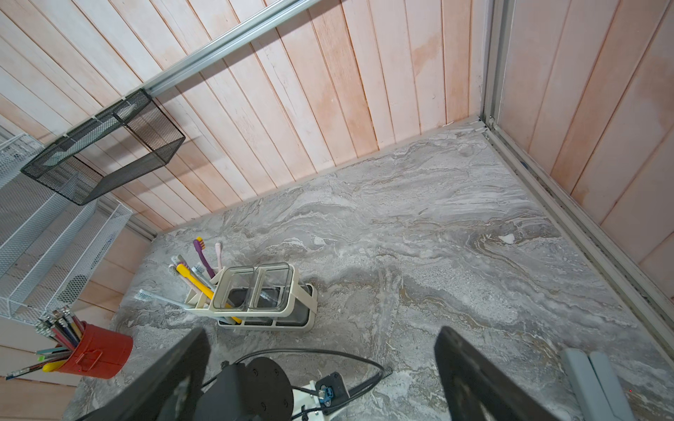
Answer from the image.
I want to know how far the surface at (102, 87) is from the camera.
Around 22.7 in.
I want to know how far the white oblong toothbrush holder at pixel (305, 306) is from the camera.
Around 17.2 in.
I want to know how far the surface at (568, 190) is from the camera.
Around 17.0 in.
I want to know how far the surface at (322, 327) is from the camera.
Around 17.4 in.
